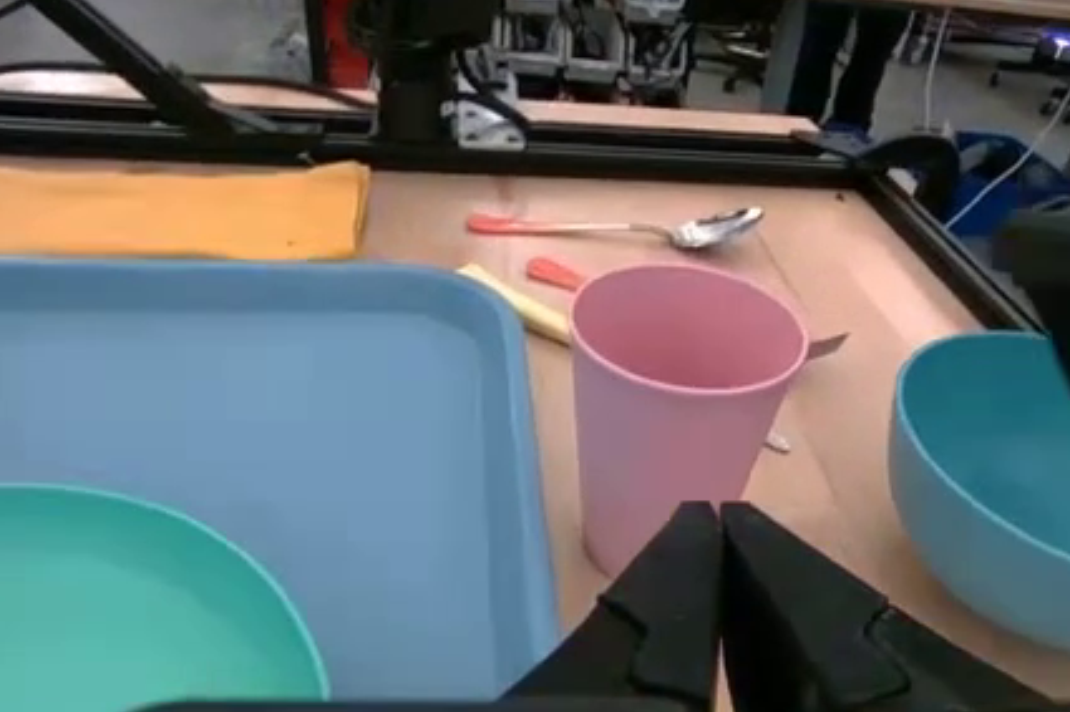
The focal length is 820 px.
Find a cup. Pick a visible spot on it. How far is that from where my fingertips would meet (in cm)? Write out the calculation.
Where the fingertips would meet: pixel (711, 533), depth ≈ 10.9 cm
Cup: pixel (688, 338), depth ≈ 30.9 cm
Ahead = object depth - fingertip depth = 30.9 - 10.9 = 20.0 cm
Right of the fingertips ≈ 1.1 cm
Down from the fingertips ≈ -4.0 cm
Total distance = sqrt(ahead^2 + right^2 + down^2) = sqrt(20.0^2 + 1.1^2 + (-4.0)^2) = 20.4 cm
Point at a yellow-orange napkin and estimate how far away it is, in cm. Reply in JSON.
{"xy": [28, 212], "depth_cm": 47.4}
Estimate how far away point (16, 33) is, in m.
2.73
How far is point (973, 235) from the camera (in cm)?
264.2
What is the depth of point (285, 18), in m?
2.27
